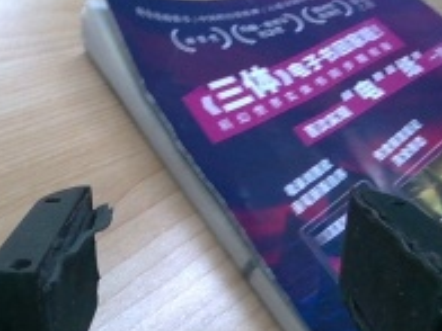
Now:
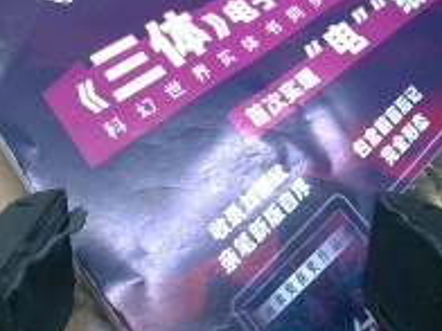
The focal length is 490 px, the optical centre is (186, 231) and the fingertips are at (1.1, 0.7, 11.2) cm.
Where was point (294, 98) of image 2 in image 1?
[335, 123]
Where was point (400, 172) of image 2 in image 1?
[405, 170]
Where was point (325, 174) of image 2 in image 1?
[355, 168]
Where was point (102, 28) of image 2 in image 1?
[214, 69]
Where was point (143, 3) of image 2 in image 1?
[237, 59]
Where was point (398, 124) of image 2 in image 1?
[404, 142]
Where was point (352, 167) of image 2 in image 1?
[373, 165]
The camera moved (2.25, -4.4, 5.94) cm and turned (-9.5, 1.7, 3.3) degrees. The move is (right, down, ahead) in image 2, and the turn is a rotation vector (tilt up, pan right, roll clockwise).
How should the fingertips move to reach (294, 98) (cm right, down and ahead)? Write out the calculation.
Same point in image 1: (335, 123)
Lens distortion: small
With the camera's turn undone = (335, 123) rotated by (9.5, -1.7, -3.3) degrees = (318, 27)
Parallax in y = 27 - 98 = -71 px
Pixels from centre = 27 - 231 = -204 px
Depth = (focal length * move down - pixels from centre * move ahead) / parallax = (490 * (-4.4) - (-204) * 5.94) / (-71) = (-2156 - (-1211.76)) / (-71) = -944.24 / (-71) = 13.3 cm
Right of the camera = (x - centre x) * depth / focal length = (294 - 186) * 13.3 / 490 = 2.9 cm
Down from the camera = (y - centre y) * depth / focal length = (98 - 231) * 13.3 / 490 = -3.6 cm
Offset = (right, down, depth) - fingertips = (2.9, -3.6, 13.3) - (1.1, 0.7, 11.2) = (1.8, -4.3, 2.1) cm
Is that point where the fingertips would close? no
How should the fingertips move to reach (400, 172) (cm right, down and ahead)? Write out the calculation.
Same point in image 1: (405, 170)
Lens distortion: small
With the camera's turn undone = (405, 170) rotated by (9.5, -1.7, -3.3) degrees = (389, 74)
Parallax in y = 74 - 172 = -98 px
Pixels from centre = 74 - 231 = -157 px
Depth = (focal length * move down - pixels from centre * move ahead) / parallax = (490 * (-4.4) - (-157) * 5.94) / (-98) = (-2156 - (-932.58)) / (-98) = -1223.42 / (-98) = 12.5 cm
Right of the camera = (x - centre x) * depth / focal length = (400 - 186) * 12.5 / 490 = 5.5 cm
Down from the camera = (y - centre y) * depth / focal length = (172 - 231) * 12.5 / 490 = -1.5 cm
Offset = (right, down, depth) - fingertips = (5.5, -1.5, 12.5) - (1.1, 0.7, 11.2) = (4.4, -2.2, 1.3) cm
Is that point where the fingertips would close? no
